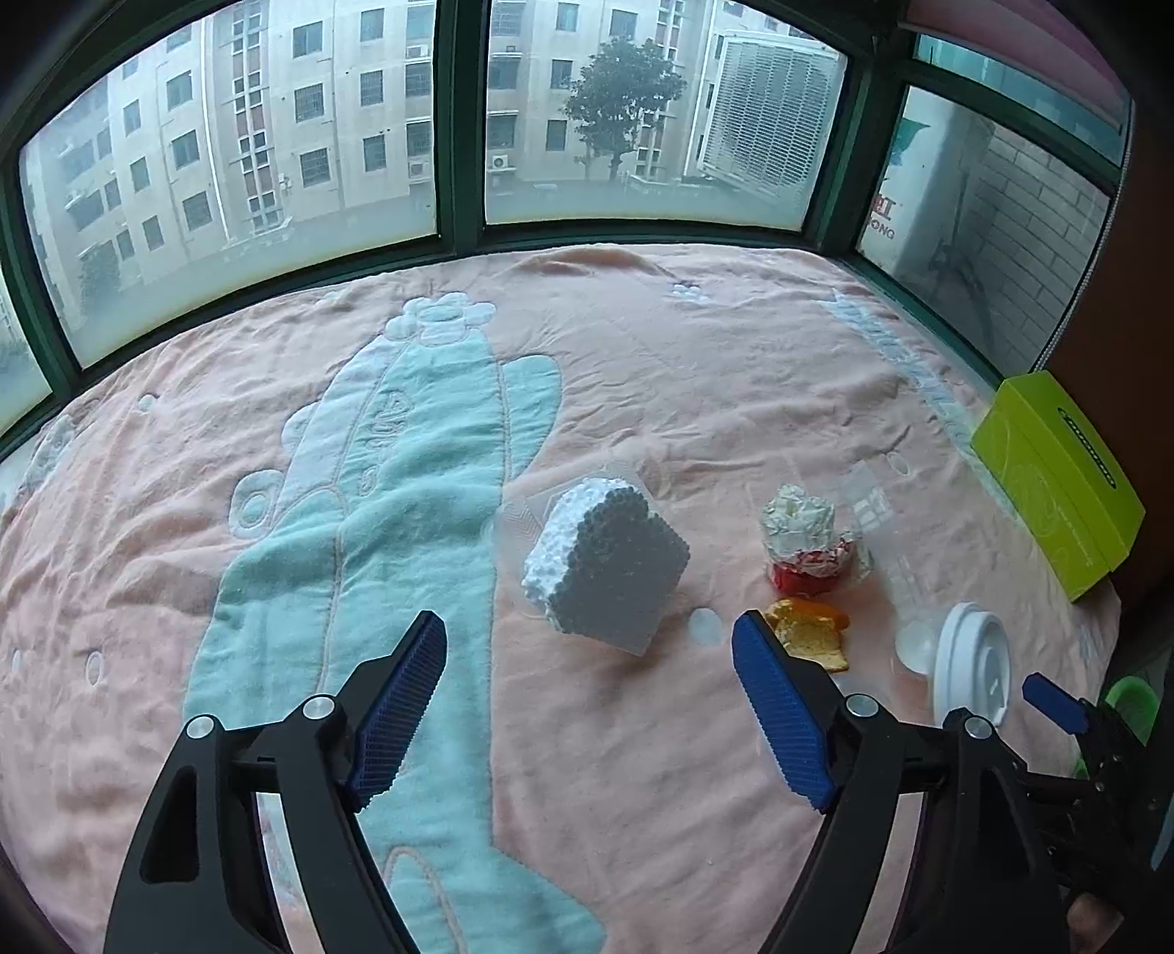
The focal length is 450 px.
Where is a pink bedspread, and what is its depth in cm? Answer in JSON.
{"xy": [637, 783], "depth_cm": 16.4}
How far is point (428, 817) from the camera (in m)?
0.146
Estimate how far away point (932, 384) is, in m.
0.396
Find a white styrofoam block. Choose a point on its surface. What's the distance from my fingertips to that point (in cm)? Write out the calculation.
Where the fingertips would meet: at (585, 617), depth ≈ 13.1 cm
White styrofoam block: at (605, 564), depth ≈ 17.8 cm
Forward = object depth − fingertip depth = 17.8 − 13.1 = 4.7 cm
Right of the fingertips ≈ 0.8 cm
Down from the fingertips ≈ -0.9 cm
Total distance = √(forward² + right² + down²) = √(4.7² + 0.8² + (-0.9)²) = 4.9 cm
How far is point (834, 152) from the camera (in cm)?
49.8
